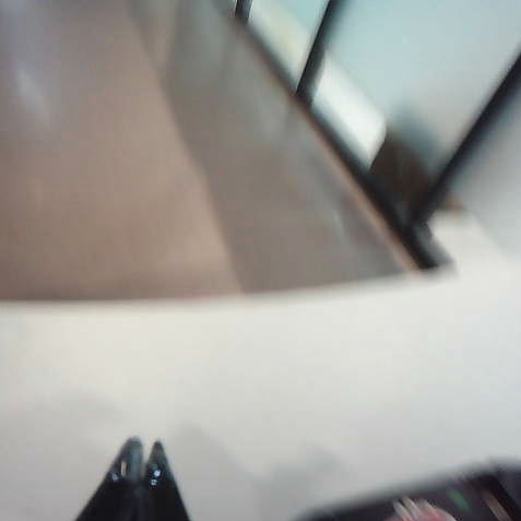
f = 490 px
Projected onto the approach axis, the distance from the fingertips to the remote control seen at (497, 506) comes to 16 cm.
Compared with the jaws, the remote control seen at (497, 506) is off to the right.
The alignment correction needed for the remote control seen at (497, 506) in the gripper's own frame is 22 cm to the right and 24 cm down.
